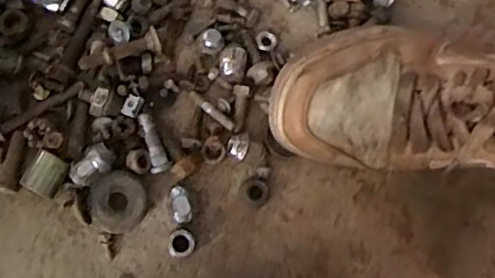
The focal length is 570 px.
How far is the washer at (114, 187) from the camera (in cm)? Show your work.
Edge pixels: (117, 170), (117, 234)
Actual size ~ 4.7 cm
Size in pixels = 234 - 170 = 64 px
Depth = focal length * actual size / size in pixels = 570 * 4.7 / 64 = 41.9 cm
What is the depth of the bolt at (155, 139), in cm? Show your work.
Edge pixels: (147, 113), (161, 172)
Actual size ~ 4.6 cm
Size in pixels = sqrt((161 - 147)**2 + (172 - 113)**2) = 61 px
Depth = focal length * actual size / size in pixels = 570 * 4.6 / 61 = 43.0 cm
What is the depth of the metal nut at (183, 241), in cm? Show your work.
Edge pixels: (181, 228), (181, 257)
Actual size ~ 2.1 cm
Size in pixels = 257 - 228 = 29 px
Depth = focal length * actual size / size in pixels = 570 * 2.1 / 29 = 41.3 cm
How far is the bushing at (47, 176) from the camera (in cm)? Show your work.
Edge pixels: (56, 155), (33, 193)
Actual size ~ 3.2 cm
Size in pixels = sqrt((56 - 33)**2 + (193 - 155)**2) = 44 px
Depth = focal length * actual size / size in pixels = 570 * 3.2 / 44 = 41.5 cm
